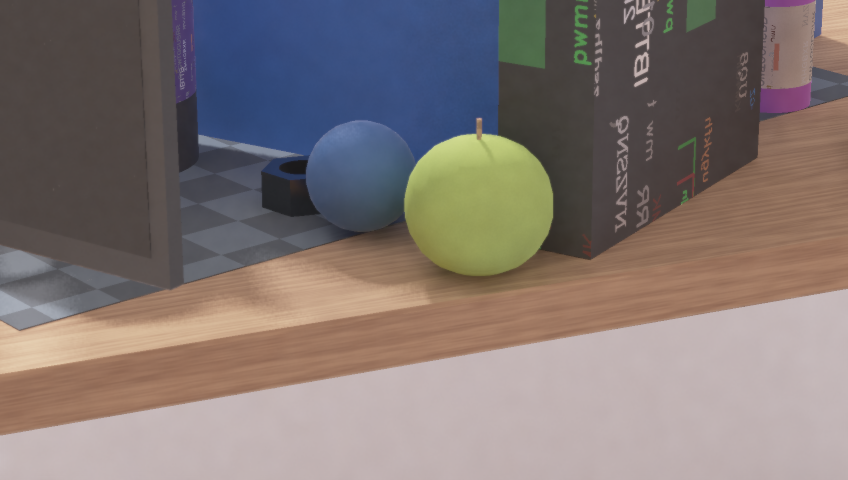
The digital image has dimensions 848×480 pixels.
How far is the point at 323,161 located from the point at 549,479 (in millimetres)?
1039

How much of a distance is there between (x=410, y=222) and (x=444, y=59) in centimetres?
15.3

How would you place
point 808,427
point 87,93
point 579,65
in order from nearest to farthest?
point 87,93, point 579,65, point 808,427

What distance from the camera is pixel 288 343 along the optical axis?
1.048m

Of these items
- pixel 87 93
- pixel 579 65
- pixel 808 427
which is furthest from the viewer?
pixel 808 427

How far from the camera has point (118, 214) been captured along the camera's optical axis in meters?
0.883

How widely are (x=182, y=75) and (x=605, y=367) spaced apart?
37.23 inches

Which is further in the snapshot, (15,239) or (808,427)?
(808,427)

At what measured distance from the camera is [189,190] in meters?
1.231

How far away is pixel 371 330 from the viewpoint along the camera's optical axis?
1.063 meters

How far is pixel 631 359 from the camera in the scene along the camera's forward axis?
83.73 inches

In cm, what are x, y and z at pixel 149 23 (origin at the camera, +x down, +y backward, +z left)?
(-8.0, -84.6, 10.2)

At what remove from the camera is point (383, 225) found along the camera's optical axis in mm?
1155

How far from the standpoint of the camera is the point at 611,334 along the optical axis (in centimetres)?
210.9

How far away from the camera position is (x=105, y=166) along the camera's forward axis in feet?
2.886

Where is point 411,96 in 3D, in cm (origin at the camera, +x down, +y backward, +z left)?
(-7.8, -123.6, 0.7)

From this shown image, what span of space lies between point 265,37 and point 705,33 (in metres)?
0.252

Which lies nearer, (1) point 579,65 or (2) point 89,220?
(2) point 89,220

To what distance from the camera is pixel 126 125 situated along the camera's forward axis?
2.844ft

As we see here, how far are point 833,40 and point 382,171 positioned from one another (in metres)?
0.495

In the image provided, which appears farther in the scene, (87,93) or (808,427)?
(808,427)

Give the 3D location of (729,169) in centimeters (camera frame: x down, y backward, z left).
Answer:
(-3.9, -124.7, -16.7)

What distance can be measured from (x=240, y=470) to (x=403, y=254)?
0.894m
